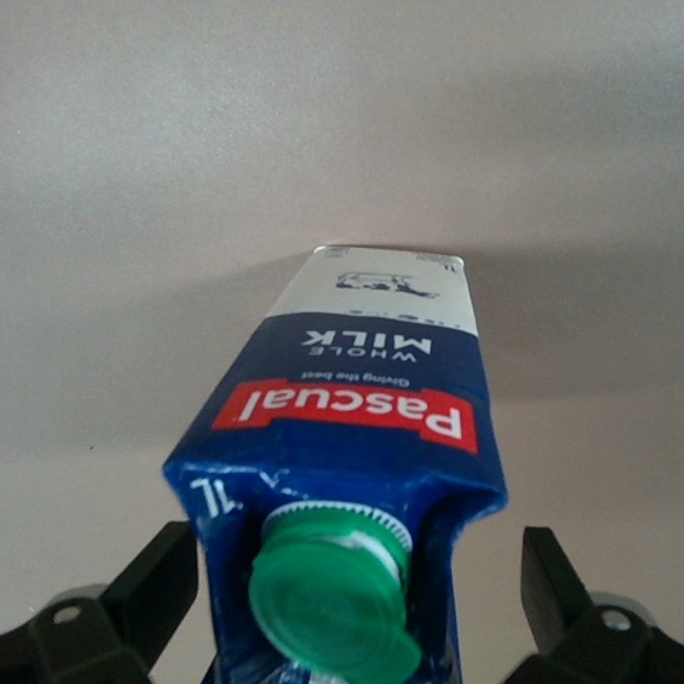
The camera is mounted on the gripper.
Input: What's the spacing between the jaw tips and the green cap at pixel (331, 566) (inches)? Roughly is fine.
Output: The green cap at pixel (331, 566) is 3 in away.
